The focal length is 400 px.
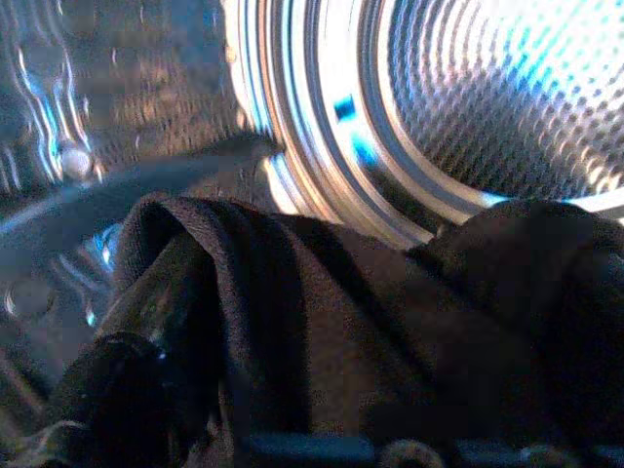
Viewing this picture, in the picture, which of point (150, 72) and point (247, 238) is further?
point (150, 72)

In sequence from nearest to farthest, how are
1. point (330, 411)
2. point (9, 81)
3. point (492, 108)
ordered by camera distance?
point (330, 411) < point (9, 81) < point (492, 108)

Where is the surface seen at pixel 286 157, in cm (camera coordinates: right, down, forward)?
(-3.2, -8.6, 47.2)

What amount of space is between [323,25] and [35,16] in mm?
260

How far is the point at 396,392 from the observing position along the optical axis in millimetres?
69

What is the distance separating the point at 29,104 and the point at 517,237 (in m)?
0.356

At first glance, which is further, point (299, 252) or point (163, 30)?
point (163, 30)

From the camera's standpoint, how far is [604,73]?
0.352 meters

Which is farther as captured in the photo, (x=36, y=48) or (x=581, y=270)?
(x=36, y=48)

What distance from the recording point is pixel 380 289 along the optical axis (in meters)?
0.084

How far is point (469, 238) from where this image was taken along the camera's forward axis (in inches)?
3.55

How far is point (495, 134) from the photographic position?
1.353 ft

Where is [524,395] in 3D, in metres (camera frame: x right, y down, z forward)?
(0.039, 0.031, 0.072)

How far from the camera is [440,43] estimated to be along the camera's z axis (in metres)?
0.409

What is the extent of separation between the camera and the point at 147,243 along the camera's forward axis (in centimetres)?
7.7

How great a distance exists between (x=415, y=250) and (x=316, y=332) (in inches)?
1.39

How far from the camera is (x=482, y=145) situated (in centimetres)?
42.2

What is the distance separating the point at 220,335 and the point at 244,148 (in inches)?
16.08

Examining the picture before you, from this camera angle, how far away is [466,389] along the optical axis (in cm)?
7.2

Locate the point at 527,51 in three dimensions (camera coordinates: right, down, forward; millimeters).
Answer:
(204, -169, 373)

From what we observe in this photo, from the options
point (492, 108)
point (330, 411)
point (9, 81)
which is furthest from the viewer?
point (492, 108)

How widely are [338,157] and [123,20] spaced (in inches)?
9.99

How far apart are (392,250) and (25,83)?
1.102 feet
